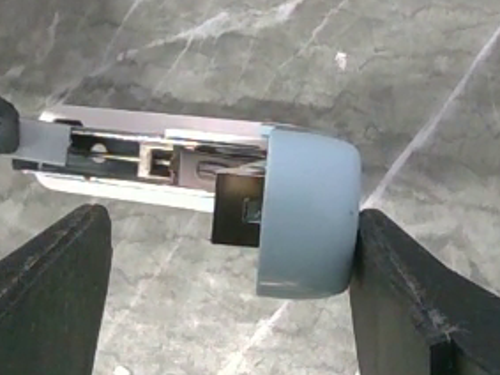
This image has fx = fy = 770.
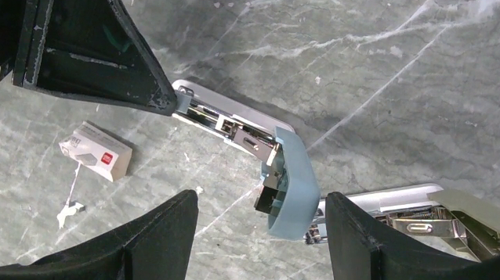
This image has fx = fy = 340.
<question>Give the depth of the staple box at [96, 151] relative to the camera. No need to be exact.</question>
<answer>11in.</answer>
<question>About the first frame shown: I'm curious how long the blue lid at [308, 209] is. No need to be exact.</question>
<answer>1in.</answer>
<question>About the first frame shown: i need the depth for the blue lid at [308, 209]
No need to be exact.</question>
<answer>5in.</answer>
